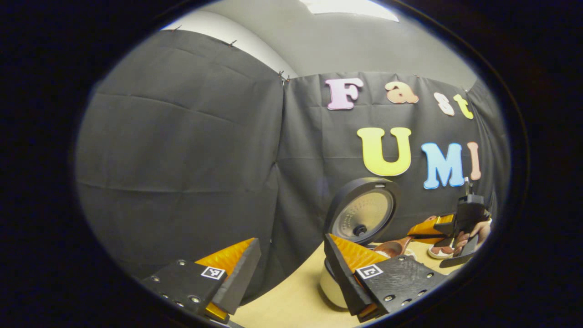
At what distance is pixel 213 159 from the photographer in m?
0.60

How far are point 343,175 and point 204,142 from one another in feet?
2.54

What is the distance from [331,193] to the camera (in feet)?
2.79

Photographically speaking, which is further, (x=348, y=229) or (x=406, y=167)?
(x=406, y=167)

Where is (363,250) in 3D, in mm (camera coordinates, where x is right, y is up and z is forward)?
(67, -91, 101)

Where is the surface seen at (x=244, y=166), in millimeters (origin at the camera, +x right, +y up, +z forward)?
(-258, -13, 762)

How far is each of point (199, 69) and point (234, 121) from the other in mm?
407

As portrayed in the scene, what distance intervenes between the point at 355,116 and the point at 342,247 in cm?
94.7

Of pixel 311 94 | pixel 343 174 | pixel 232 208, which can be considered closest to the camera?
pixel 232 208

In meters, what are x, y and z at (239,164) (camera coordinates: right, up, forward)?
(-0.277, -0.001, 0.735)

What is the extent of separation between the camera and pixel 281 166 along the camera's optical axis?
97.8 cm

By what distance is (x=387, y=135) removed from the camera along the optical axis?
74.9cm

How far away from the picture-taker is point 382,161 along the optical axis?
735mm

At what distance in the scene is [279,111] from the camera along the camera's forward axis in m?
1.05

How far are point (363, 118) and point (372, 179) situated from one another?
2.273 ft

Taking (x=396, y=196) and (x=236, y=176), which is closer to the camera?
(x=396, y=196)

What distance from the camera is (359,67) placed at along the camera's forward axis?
221.9 centimetres

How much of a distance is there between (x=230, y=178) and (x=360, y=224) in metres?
0.61

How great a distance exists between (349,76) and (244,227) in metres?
1.46

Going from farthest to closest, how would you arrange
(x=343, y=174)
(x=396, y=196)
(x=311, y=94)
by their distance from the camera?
1. (x=311, y=94)
2. (x=343, y=174)
3. (x=396, y=196)

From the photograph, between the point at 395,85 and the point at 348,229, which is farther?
the point at 395,85

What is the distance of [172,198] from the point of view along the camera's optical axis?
414 millimetres

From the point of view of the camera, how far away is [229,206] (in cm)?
65.0
